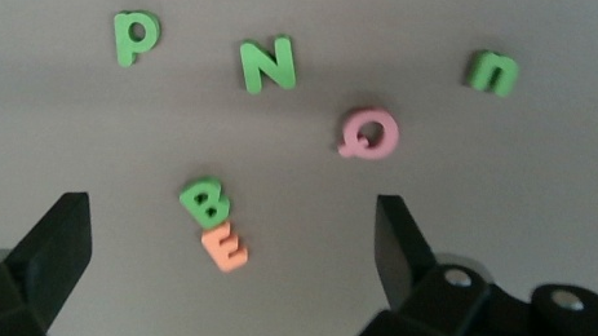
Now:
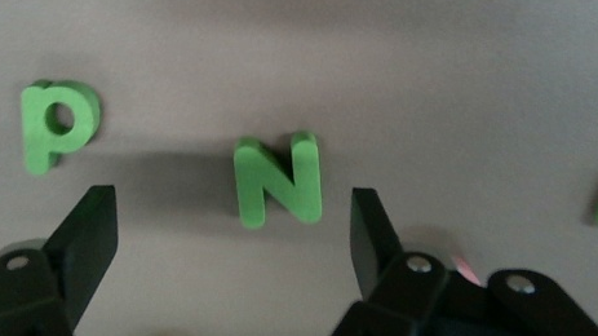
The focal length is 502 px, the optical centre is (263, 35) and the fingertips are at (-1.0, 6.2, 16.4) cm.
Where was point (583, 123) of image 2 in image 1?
[454, 21]
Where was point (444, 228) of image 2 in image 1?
[372, 91]
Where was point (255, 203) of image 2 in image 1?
[254, 78]
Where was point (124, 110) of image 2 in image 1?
[174, 26]
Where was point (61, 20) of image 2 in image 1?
out of view
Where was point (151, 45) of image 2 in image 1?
out of view
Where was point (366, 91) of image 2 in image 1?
[319, 6]
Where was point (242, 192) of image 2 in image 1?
[246, 71]
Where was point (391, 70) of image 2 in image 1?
out of view
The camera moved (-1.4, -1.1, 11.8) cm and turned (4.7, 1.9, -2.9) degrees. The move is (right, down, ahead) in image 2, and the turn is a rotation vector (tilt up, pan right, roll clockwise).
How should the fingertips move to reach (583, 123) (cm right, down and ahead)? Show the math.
Same point in image 1: (454, 21)
Lens distortion: small
Corrected for the turn = (454, 21) rotated by (-4.7, -1.9, 2.9) degrees = (435, 71)
Shift in x = 435 − 583 = -148 px
Pixels from centre = 435 − 263 = 172 px
Depth = (focal length × move right − pixels from centre × move ahead) / shift = (502 × (-1.4) − 172 × 11.8) / (-148) = (-702.8 − 2029.6) / (-148) = -2732.4 / (-148) = 18.5 cm
Right of the camera = (x − centre x) × depth / focal length = (583 − 263) × 18.5 / 502 = 11.8 cm
Down from the camera = (y − centre y) × depth / focal length = (123 − 35) × 18.5 / 502 = 3.2 cm
Offset = (right, down, depth) − fingertips = (11.8, 3.2, 18.5) − (-1.0, 6.2, 16.4) = (12.8, -3.0, 2.1) cm
Between the fingers? no
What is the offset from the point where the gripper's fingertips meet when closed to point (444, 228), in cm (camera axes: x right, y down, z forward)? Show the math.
Same point in image 1: (372, 91)
Lens distortion: small
Corrected for the turn = (372, 91) rotated by (-4.7, -1.9, 2.9) degrees = (352, 138)
Shift in x = 352 − 444 = -92 px
Pixels from centre = 352 − 263 = 89 px
Depth = (focal length × move right − pixels from centre × move ahead) / shift = (502 × (-1.4) − 89 × 11.8) / (-92) = (-702.8 − 1050.2) / (-92) = -1753 / (-92) = 19.1 cm
Right of the camera = (x − centre x) × depth / focal length = (444 − 263) × 19.1 / 502 = 6.9 cm
Down from the camera = (y − centre y) × depth / focal length = (228 − 35) × 19.1 / 502 = 7.3 cm
Offset = (right, down, depth) − fingertips = (6.9, 7.3, 19.1) − (-1.0, 6.2, 16.4) = (7.9, 1.1, 2.7) cm
Between the fingers? no
